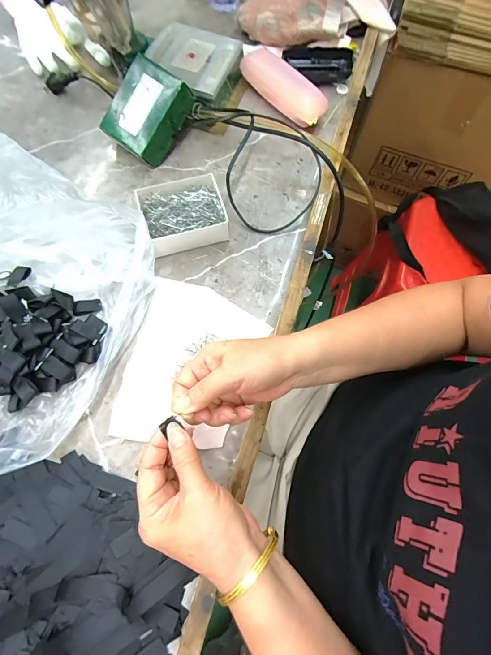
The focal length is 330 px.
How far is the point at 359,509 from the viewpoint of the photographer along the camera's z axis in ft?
0.88

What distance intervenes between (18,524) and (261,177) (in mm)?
488

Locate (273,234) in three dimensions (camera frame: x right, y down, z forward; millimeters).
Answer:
(37, -124, 440)

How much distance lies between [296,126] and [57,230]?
1.200 feet

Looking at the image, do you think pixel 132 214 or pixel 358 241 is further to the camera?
pixel 358 241

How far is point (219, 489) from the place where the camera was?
9.31 inches

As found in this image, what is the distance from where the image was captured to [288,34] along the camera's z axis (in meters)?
0.52

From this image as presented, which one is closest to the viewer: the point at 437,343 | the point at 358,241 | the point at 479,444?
the point at 479,444

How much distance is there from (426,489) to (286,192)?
0.39 m

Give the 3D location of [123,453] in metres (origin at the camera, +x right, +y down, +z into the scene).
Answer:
(-0.127, 0.131, 0.346)

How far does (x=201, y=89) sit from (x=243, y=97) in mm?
97

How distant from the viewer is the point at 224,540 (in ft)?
0.72

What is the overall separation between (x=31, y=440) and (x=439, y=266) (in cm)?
69.9

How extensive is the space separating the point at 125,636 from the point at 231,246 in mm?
414

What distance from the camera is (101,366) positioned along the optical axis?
1.110ft

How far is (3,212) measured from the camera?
15.57 inches

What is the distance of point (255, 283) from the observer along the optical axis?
41.9 centimetres

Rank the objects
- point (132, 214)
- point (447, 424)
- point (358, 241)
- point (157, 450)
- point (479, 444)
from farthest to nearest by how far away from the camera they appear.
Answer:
1. point (358, 241)
2. point (132, 214)
3. point (157, 450)
4. point (447, 424)
5. point (479, 444)

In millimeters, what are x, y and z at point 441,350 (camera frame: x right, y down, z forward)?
(195, 23, 328)

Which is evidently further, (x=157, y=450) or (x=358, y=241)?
(x=358, y=241)

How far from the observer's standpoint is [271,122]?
0.43 meters

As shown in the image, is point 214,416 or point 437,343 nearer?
point 214,416

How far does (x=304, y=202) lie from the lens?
457mm
